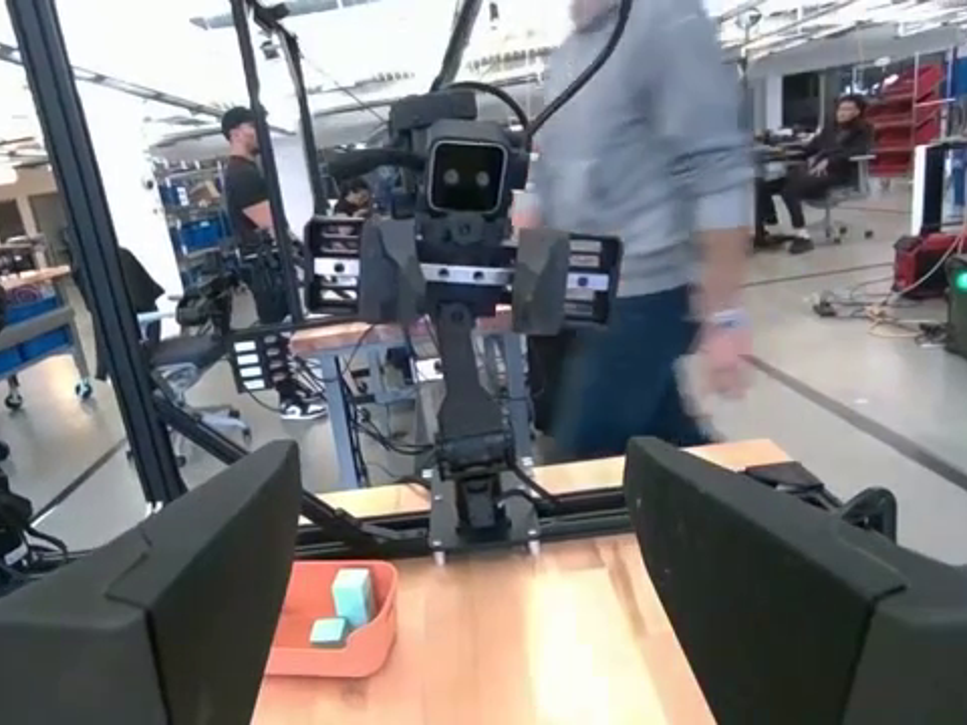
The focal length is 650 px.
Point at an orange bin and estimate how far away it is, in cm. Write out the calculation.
Position in the image: (301, 661)
Opposite edges: (330, 677), (334, 562)
Apparent size = sqrt((334 - 330)^2 + (677 - 562)^2) = 115 px
Physical size: about 10.6 cm
Distance from the camera = focal length * physical size / apparent size = 650 * 10.6 / 115 = 59.9 cm
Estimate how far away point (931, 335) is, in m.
3.43
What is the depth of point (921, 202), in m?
3.95
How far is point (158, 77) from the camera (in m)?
4.60
